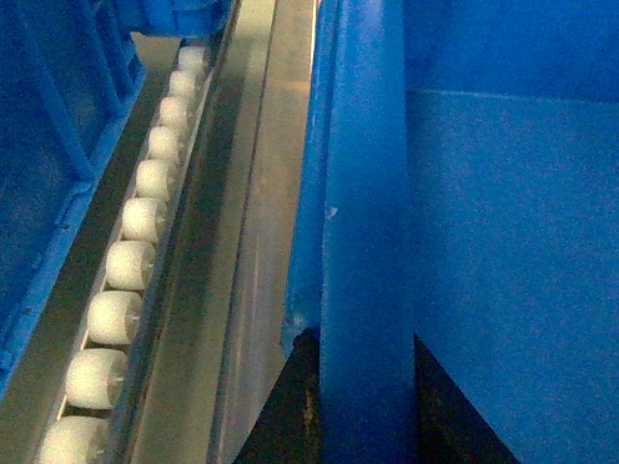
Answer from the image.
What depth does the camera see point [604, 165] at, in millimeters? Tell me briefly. Roughly 295 millimeters from the viewpoint.
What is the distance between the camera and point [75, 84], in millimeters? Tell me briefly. Approximately 305 millimeters.
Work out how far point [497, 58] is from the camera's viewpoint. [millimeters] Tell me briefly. The camera is 290 millimeters from point [497, 58].
